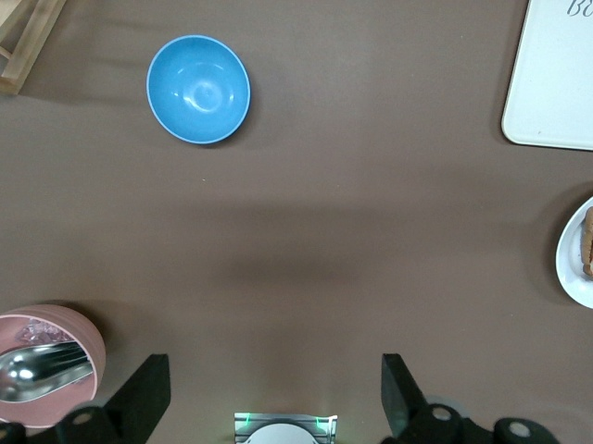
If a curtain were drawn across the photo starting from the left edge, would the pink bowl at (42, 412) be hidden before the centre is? Yes
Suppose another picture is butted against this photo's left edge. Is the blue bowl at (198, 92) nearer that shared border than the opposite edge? Yes
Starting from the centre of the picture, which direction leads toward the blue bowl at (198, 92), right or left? Left
